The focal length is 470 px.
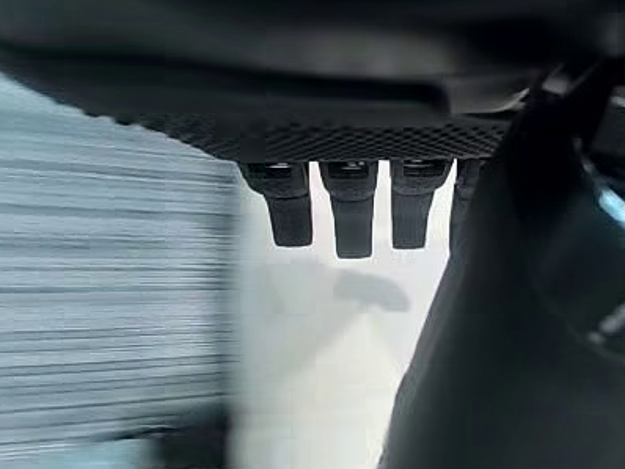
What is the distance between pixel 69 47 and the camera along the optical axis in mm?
66

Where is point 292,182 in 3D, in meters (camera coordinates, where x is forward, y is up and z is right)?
(0.145, 0.016, -0.006)

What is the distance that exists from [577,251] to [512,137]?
2.0 cm

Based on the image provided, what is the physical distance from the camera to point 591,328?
0.060m

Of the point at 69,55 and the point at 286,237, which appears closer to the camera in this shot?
the point at 69,55

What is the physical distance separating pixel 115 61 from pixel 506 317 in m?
0.066

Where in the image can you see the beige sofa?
[336, 361]

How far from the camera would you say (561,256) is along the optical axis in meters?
0.061

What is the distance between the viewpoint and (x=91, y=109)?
7.7cm

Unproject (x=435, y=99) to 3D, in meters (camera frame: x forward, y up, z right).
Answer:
(0.064, 0.019, 0.017)

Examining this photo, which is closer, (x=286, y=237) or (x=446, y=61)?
(x=446, y=61)

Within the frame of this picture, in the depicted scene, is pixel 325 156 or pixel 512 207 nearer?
pixel 512 207

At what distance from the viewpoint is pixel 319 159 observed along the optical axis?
9.8cm

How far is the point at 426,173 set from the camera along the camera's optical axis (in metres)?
0.112

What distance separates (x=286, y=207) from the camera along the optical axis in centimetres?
16.0

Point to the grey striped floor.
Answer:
(38, 284)

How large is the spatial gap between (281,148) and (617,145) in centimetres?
5.6

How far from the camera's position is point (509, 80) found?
6.0cm
